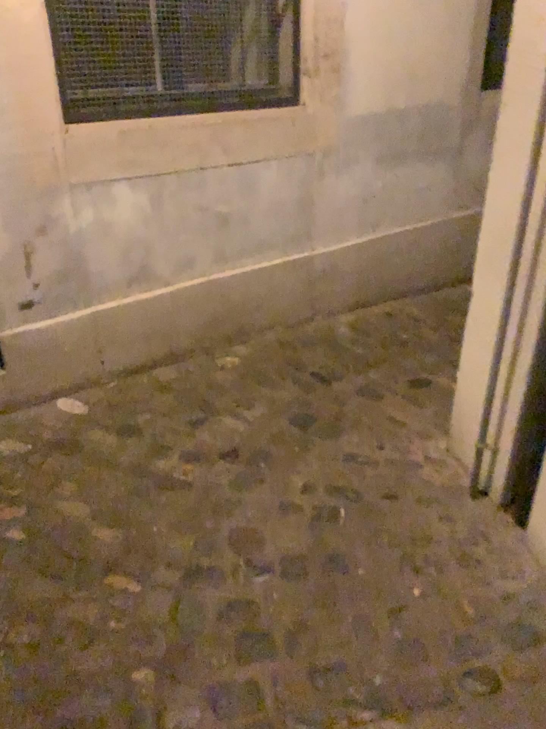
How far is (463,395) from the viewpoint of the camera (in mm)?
1779

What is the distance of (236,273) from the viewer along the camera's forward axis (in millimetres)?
2566

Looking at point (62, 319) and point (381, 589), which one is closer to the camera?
point (381, 589)

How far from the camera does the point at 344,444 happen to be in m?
2.03

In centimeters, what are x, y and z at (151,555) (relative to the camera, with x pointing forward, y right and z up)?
(161, -33, -54)

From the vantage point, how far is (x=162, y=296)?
7.74 feet

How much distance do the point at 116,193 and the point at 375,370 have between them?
1.24 meters

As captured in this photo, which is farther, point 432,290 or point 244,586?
point 432,290

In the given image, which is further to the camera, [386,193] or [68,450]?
[386,193]

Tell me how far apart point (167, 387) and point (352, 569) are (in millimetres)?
1085

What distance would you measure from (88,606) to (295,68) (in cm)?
222

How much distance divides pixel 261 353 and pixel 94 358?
2.36 feet

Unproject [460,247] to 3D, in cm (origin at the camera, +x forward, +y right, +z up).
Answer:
(360, 114, 66)

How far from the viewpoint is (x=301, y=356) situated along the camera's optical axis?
8.55 ft

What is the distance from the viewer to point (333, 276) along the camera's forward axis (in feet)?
9.67

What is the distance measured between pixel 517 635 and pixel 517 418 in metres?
0.53

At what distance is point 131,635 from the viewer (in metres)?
1.40

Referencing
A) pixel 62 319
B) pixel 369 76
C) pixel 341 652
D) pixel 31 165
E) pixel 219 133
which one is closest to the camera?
pixel 341 652

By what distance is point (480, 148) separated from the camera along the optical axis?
131 inches

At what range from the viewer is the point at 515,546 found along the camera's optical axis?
5.20ft

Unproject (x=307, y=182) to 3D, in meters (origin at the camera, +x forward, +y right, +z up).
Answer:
(2.66, 0.16, 0.78)

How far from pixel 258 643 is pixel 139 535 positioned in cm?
48

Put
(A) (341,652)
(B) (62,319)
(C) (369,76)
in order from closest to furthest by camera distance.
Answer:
(A) (341,652) → (B) (62,319) → (C) (369,76)
